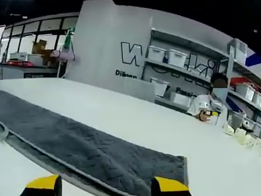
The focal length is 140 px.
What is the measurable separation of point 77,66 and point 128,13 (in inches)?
65.54

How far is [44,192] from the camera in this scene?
6.3 centimetres

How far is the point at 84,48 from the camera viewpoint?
9.269ft

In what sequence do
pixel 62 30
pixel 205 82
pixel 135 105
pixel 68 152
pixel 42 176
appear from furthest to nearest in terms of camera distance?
pixel 62 30, pixel 205 82, pixel 135 105, pixel 68 152, pixel 42 176

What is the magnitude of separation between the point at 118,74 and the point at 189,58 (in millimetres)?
1549

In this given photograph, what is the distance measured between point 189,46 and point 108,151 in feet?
8.735

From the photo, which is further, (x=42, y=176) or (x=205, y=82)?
(x=205, y=82)

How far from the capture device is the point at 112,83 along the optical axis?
2.931m

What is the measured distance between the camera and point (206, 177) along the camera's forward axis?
10.81 inches

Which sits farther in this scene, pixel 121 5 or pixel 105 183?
pixel 121 5

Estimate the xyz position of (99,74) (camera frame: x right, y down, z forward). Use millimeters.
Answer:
(-660, -515, 2935)

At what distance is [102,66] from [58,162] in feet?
9.433

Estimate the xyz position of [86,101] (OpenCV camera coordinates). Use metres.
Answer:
(-0.216, 0.017, 0.659)

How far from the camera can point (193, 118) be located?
3.405 ft

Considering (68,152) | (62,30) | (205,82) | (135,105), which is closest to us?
(68,152)

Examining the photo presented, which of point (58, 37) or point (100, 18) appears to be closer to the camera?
point (100, 18)

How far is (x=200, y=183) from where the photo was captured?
0.809 ft

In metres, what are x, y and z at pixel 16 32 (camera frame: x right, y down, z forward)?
(-4.471, -2.933, 3.801)

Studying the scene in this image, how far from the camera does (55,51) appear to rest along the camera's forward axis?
2.181m

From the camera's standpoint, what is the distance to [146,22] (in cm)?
265.9

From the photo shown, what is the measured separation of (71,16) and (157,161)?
444.3cm

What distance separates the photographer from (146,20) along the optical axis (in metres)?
2.651

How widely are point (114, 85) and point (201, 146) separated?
257.5 centimetres
